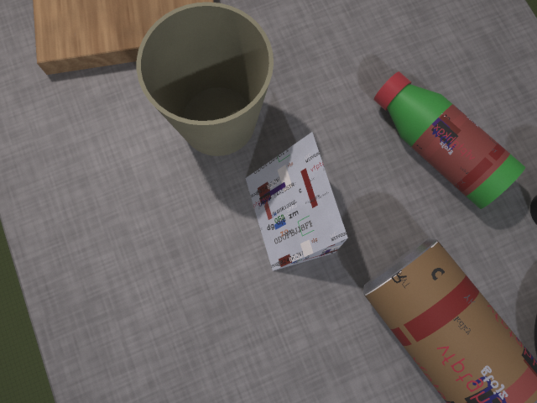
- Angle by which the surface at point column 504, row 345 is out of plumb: 65°
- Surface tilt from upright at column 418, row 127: 42°
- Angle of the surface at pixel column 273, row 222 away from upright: 39°
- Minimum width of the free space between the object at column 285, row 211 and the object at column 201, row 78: 2.4 cm
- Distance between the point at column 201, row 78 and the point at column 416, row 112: 17.6 cm
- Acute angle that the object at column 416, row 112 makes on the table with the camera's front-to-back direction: 46°
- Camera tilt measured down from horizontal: 75°
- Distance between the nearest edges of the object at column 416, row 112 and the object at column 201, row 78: 9.4 cm
